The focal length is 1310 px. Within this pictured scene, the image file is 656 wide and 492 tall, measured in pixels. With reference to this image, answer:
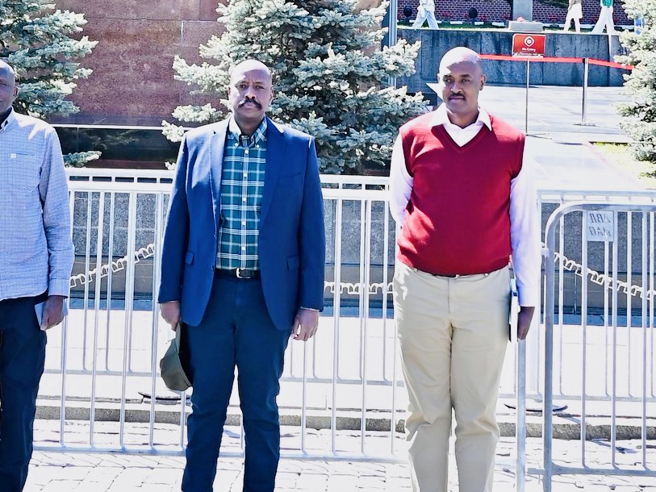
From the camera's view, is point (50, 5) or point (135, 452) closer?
point (135, 452)

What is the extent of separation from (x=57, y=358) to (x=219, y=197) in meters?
3.33

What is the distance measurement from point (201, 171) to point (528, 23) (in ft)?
110

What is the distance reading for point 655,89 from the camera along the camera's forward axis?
1688 cm

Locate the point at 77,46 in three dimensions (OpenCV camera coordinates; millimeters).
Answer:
(-2687, -2138, 14055)

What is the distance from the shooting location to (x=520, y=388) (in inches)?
224

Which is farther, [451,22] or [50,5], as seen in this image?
[451,22]

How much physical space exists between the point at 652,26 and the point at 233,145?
13668 millimetres

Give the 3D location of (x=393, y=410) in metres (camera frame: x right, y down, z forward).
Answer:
(0.32, 0.80, 6.40)

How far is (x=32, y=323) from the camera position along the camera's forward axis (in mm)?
5311

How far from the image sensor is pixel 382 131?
13839mm

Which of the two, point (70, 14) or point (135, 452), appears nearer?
point (135, 452)

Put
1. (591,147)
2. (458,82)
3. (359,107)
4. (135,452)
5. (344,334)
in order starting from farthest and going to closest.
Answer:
(591,147) → (359,107) → (344,334) → (135,452) → (458,82)

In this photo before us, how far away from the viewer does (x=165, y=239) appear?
5.30m

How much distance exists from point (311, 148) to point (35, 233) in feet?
3.87

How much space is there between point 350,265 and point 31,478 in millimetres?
4935

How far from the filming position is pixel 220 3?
16.0 m

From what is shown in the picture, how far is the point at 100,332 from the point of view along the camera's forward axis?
928 centimetres

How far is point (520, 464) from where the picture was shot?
5.79m

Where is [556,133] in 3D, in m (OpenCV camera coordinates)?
(3.64, -1.79, 21.18)

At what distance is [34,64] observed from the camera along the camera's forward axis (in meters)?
13.8

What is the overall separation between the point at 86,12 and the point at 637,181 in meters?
6.98

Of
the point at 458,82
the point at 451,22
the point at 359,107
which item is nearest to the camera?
the point at 458,82
